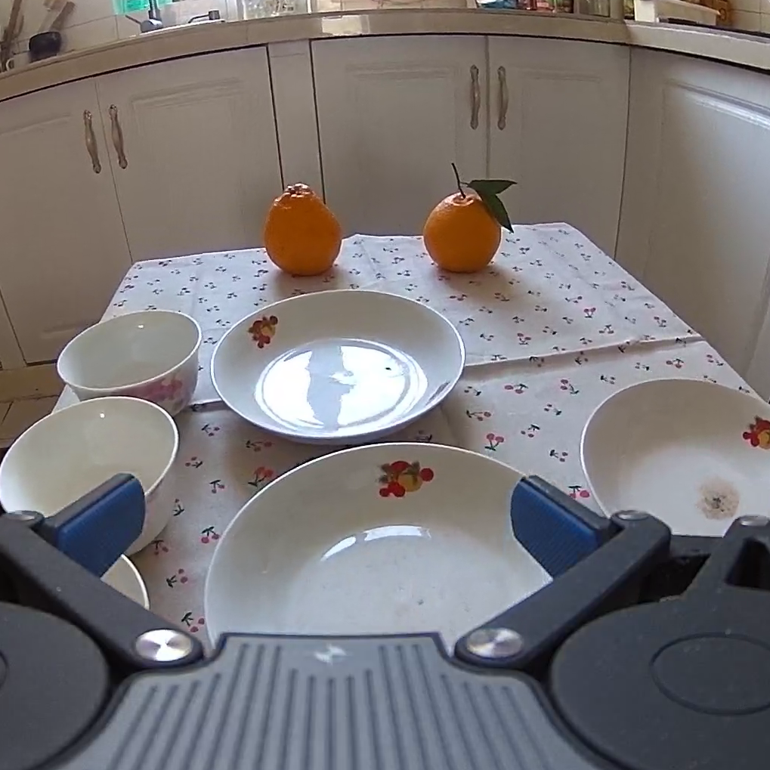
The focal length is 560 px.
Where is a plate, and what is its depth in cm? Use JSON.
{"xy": [337, 366], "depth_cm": 44.1}
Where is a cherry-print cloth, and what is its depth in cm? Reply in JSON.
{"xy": [555, 325], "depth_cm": 47.6}
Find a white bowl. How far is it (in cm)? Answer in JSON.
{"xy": [140, 355], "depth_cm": 42.8}
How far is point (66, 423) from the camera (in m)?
0.326
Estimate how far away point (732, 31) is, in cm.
68.8
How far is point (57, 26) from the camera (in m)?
1.312
